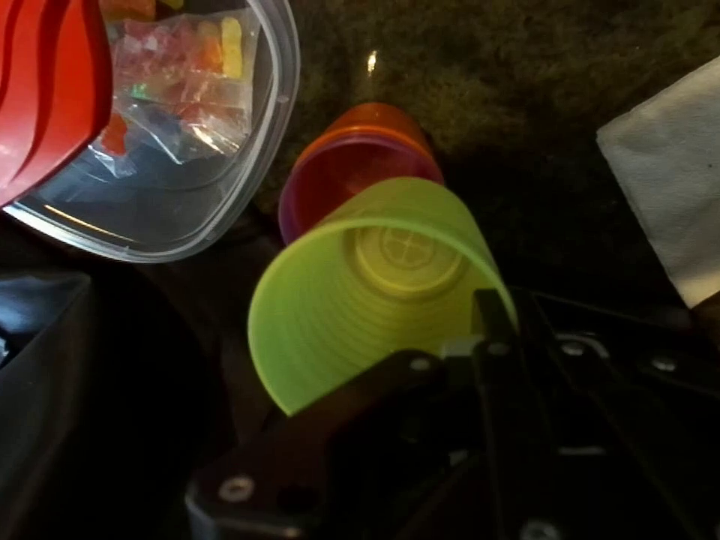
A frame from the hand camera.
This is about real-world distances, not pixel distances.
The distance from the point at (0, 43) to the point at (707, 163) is 13.9 inches.
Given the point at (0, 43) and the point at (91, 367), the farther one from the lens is the point at (91, 367).
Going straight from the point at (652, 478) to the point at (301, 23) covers 11.3 inches.
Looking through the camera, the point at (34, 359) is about 12.2 inches away.
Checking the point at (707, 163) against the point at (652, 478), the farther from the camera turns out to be the point at (707, 163).
